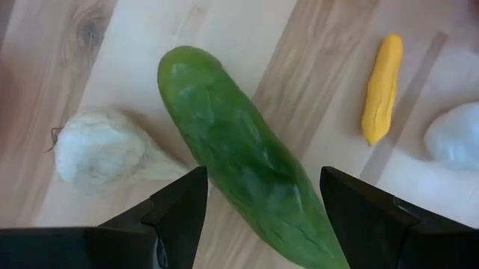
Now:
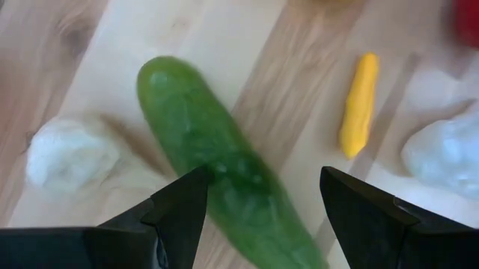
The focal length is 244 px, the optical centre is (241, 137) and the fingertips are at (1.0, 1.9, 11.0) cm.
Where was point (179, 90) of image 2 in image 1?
[202, 82]
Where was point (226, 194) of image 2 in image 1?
[251, 184]
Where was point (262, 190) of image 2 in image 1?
[286, 180]
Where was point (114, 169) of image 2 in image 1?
[139, 164]
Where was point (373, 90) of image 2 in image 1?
[395, 76]
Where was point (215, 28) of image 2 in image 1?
[232, 13]
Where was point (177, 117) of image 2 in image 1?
[201, 109]
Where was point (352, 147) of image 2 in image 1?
[373, 134]
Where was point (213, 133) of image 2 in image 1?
[237, 124]
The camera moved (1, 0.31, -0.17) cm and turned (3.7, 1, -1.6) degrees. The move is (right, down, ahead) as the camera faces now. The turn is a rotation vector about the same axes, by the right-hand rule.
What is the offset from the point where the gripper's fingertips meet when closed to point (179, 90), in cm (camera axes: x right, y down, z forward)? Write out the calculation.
In image 1: (202, 82)
Lens distortion: small
Corrected for the turn = (202, 82) rotated by (-3.7, -1, 1.6) degrees = (199, 97)
Shift in x = 199 − 179 = 20 px
Pixels from centre = 199 − 241 = -42 px
Depth = (focal length × move right − pixels from centre × move ahead) ÷ shift = (244 × 1 − (-42) × (-0.17)) ÷ 20 = (244 − 7.14) ÷ 20 = 236.86 ÷ 20 = 11.8 cm
Right of the camera = (x − centre x) × depth ÷ focal length = (179 − 241) × 11.8 ÷ 244 = -3.0 cm
Down from the camera = (y − centre y) × depth ÷ focal length = (90 − 137) × 11.8 ÷ 244 = -2.3 cm
From the fingertips = (right, down, depth) − fingertips = (-3.0, -2.3, 11.8) − (1.0, 1.9, 11.0) = (-4.0, -4.2, 0.8) cm
Between the fingers? no
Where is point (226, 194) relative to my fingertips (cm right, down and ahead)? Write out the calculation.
In image 1: (251, 184)
Lens distortion: small
Corrected for the turn = (251, 184) rotated by (-3.7, -1, 1.6) degrees = (245, 201)
Shift in x = 245 − 226 = 19 px
Pixels from centre = 245 − 241 = 4 px
Depth = (focal length × move right − pixels from centre × move ahead) ÷ shift = (244 × 1 − 4 × (-0.17)) ÷ 19 = (244 − (-0.68)) ÷ 19 = 244.68 ÷ 19 = 12.9 cm
Right of the camera = (x − centre x) × depth ÷ focal length = (226 − 241) × 12.9 ÷ 244 = -0.8 cm
Down from the camera = (y − centre y) × depth ÷ focal length = (194 − 137) × 12.9 ÷ 244 = 3.0 cm
From the fingertips = (right, down, depth) − fingertips = (-0.8, 3.0, 12.9) − (1.0, 1.9, 11.0) = (-1.8, 1.1, 1.9) cm
Between the fingers? maybe
